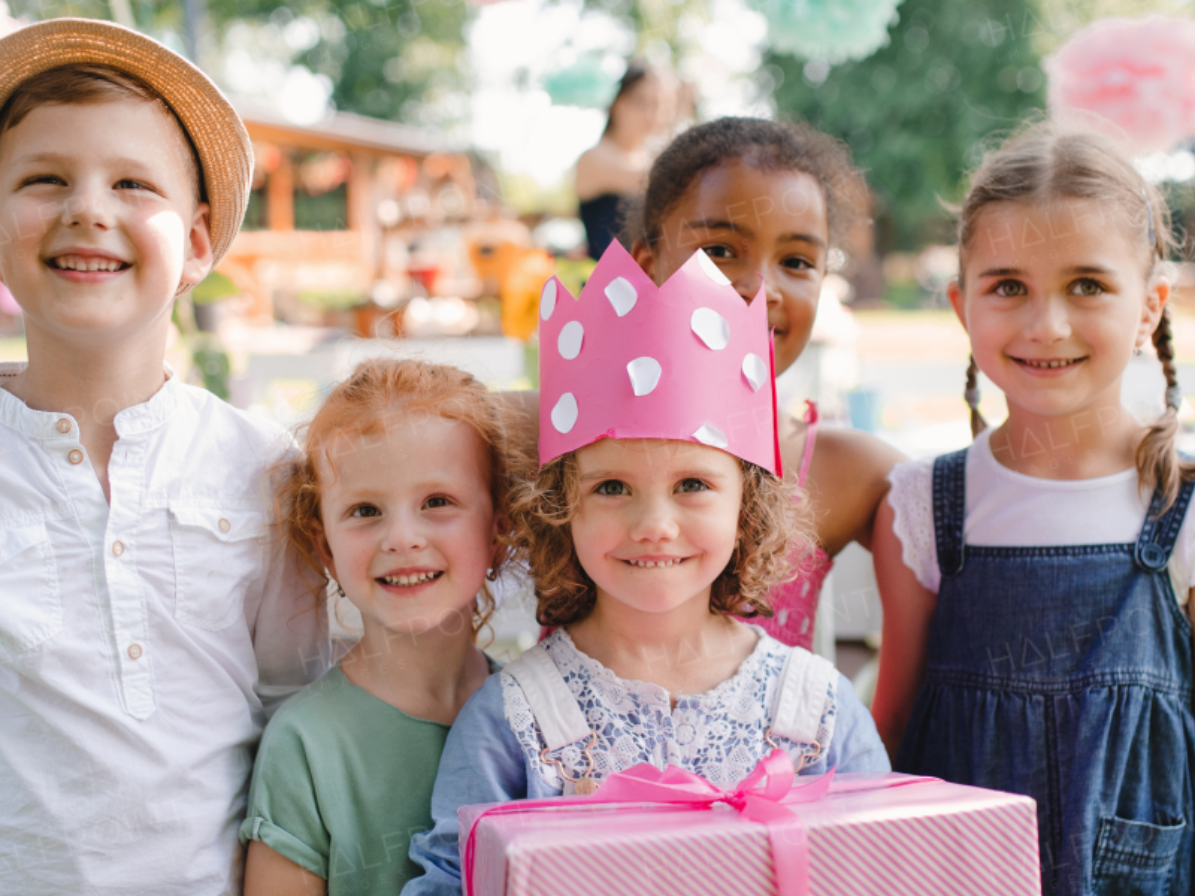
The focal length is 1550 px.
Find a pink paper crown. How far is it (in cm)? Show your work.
Pixel: (657, 362)
Opposite edges: (539, 341), (771, 381)
Size in pixels = sqrt((771 - 539)^2 + (381 - 341)^2) = 235 px
Physical size ≈ 17.4 cm
Depth = focal length * physical size / size in pixels = 1550 * 17.4 / 235 = 114.8 cm
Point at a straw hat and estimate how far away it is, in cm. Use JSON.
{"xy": [93, 48], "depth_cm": 114.1}
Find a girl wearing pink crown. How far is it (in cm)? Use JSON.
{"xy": [632, 650], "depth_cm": 120.0}
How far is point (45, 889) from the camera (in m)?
1.132
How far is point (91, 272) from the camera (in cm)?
111.5
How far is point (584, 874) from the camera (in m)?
0.939
